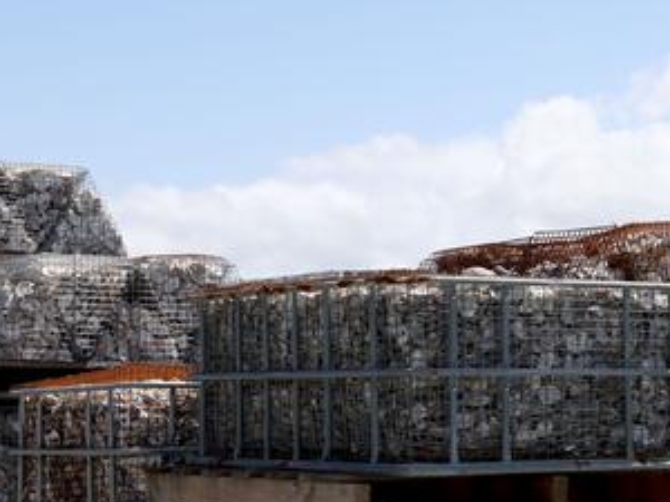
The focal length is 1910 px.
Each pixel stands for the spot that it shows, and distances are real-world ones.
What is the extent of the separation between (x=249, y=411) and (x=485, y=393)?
4.17 ft

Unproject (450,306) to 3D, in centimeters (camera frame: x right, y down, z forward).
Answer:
(44, 21, 723)

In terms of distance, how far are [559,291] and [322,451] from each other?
1130 mm

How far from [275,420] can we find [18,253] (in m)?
4.63

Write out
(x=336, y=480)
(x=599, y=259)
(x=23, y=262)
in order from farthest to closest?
1. (x=23, y=262)
2. (x=599, y=259)
3. (x=336, y=480)

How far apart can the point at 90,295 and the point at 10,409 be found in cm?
80

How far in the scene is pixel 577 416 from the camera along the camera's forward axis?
747cm

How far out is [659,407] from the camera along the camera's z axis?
7.70 m

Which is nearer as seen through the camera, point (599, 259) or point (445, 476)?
point (445, 476)

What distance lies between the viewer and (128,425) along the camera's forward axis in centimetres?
914

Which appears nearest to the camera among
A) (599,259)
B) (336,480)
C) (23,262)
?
(336,480)

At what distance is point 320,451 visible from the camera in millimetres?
7608

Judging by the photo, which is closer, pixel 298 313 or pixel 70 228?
pixel 298 313

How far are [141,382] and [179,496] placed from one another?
1.17m

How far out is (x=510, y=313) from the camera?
24.1ft

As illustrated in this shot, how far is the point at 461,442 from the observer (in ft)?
23.6

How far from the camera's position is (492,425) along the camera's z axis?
7.28 m

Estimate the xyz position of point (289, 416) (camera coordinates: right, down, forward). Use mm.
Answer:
(-188, 678, 7828)

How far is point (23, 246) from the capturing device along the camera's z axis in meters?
12.2

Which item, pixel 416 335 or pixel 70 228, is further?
pixel 70 228

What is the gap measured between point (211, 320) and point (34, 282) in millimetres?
2474

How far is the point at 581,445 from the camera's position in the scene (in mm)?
7475

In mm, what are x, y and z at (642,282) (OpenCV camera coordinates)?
(1339, 136, 8290)
